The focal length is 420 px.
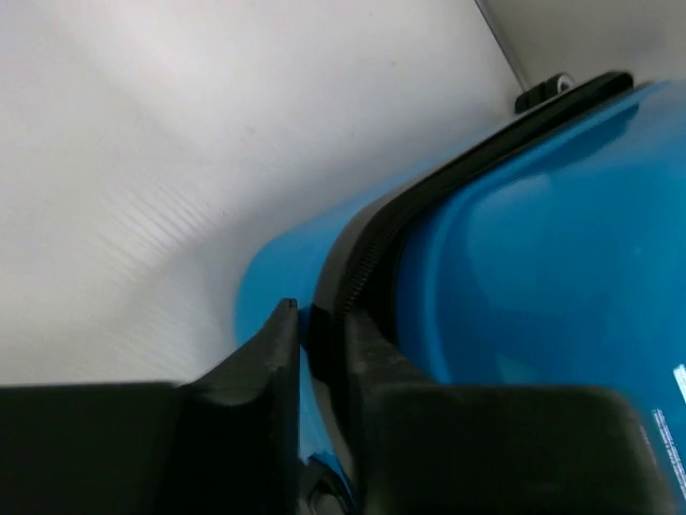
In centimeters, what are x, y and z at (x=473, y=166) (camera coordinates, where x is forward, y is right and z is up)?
(15.3, 4.7, 3.5)

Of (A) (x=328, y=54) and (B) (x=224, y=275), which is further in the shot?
(A) (x=328, y=54)

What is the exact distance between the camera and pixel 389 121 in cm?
32.5

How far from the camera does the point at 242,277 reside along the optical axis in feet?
0.78

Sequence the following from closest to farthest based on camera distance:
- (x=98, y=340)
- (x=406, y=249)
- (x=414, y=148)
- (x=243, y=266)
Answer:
(x=406, y=249) → (x=98, y=340) → (x=243, y=266) → (x=414, y=148)

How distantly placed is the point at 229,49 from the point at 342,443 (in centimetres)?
22.2

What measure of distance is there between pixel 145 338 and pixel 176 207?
6.7 centimetres

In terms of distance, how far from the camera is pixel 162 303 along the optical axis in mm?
209

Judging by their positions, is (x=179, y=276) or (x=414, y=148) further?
(x=414, y=148)

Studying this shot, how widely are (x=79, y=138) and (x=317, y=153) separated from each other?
13.7 centimetres

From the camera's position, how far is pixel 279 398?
0.296 feet

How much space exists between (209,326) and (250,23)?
0.18 meters

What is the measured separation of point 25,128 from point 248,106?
0.11m

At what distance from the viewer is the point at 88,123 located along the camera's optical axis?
0.19 m

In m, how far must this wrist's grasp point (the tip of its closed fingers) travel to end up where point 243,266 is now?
0.10

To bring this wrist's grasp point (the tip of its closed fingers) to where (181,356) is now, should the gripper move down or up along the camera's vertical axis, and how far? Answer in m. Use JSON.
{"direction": "down", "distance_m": 0.031}

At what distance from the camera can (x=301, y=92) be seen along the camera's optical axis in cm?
27.2

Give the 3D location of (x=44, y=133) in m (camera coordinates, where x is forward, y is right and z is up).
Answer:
(0.181, -0.132, 0.057)

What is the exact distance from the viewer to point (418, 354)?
138 mm

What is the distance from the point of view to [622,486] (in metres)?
0.03

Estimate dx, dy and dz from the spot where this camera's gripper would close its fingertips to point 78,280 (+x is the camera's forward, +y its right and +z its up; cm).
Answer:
(3.7, -11.4, 0.9)

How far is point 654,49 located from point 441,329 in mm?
468

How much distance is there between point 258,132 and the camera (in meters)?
0.25

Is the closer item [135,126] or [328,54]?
[135,126]

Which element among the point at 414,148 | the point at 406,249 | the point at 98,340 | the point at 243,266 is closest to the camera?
the point at 406,249

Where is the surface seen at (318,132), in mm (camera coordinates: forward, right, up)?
(280, -18, 87)

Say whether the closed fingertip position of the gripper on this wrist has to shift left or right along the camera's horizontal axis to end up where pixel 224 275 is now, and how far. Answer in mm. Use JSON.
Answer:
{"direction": "left", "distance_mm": 61}
